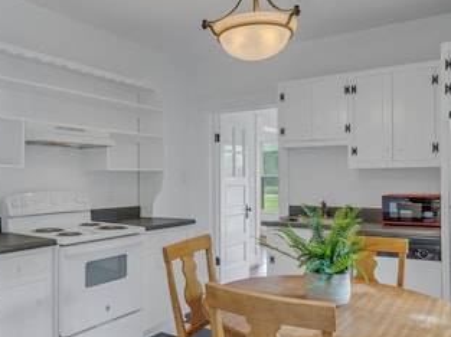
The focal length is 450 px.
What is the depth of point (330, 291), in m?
1.894
